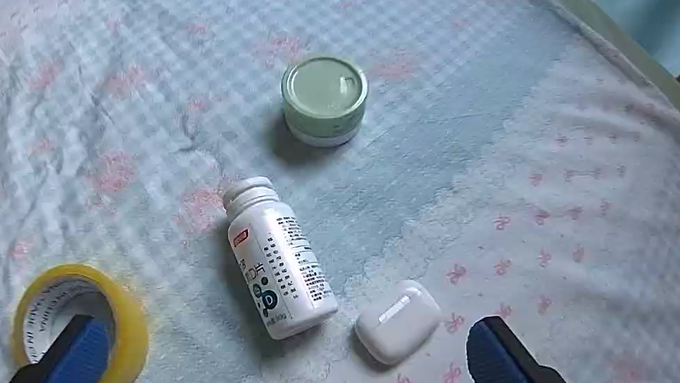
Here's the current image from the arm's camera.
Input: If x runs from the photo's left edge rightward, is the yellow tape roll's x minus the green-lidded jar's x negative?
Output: yes
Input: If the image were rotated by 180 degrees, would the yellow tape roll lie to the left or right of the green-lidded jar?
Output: right
